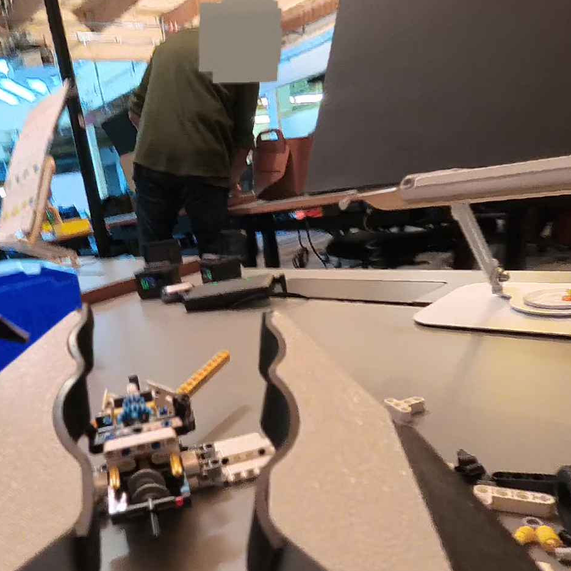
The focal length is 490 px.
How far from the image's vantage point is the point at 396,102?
1.801 feet

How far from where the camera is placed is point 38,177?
48.82 inches

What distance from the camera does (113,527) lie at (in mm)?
245

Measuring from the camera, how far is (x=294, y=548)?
0.066 m

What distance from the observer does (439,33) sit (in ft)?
1.755

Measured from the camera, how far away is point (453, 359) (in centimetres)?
44.8

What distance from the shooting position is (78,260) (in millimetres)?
1473

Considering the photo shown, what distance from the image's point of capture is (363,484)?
0.079 meters

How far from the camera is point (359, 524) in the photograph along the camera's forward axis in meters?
0.072
